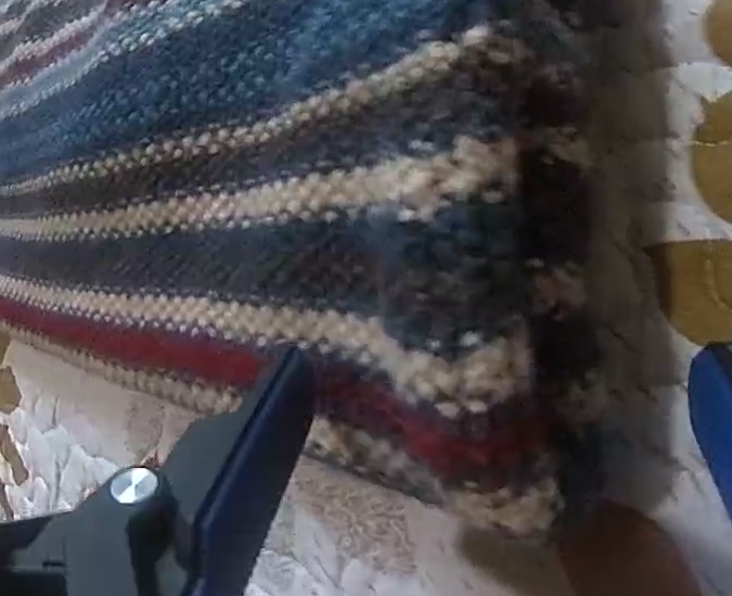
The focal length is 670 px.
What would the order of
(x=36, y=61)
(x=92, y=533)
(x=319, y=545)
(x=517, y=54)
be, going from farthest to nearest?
(x=36, y=61)
(x=319, y=545)
(x=517, y=54)
(x=92, y=533)

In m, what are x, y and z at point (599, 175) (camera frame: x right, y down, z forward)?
(0.047, -0.024, 0.127)

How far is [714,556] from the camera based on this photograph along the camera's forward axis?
10.8 cm

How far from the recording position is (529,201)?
110mm

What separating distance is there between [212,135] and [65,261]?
0.106m

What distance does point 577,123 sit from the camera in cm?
11.1

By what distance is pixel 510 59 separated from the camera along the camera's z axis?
103mm

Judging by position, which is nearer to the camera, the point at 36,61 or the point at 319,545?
the point at 319,545

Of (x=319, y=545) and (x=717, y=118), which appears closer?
(x=717, y=118)

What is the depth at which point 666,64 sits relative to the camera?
11.8 cm

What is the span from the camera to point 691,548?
4.36 inches

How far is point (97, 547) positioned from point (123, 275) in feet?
0.458

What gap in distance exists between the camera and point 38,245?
25.2 centimetres

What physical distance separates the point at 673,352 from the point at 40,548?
111 millimetres

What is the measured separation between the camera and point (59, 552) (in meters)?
0.078

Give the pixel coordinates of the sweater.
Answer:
(281, 43)

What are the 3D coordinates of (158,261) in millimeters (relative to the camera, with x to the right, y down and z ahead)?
(-61, -9, 188)

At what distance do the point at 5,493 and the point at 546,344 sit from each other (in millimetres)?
344
